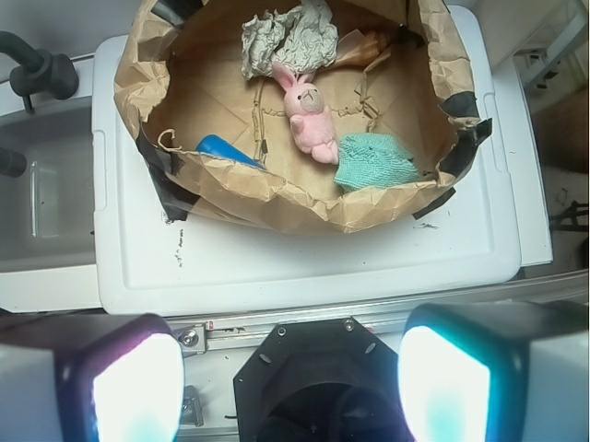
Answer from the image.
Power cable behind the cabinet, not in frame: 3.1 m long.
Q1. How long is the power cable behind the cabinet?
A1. The power cable is 3.1 m long.

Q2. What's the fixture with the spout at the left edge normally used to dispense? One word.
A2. Water

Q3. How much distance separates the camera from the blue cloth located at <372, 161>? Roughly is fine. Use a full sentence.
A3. The photo places the blue cloth located at <372, 161> at a depth of 26 cm.

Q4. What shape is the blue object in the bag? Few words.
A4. Long and tapered, like a cone

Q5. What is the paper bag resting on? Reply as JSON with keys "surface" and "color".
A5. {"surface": "plastic lid", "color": "white"}

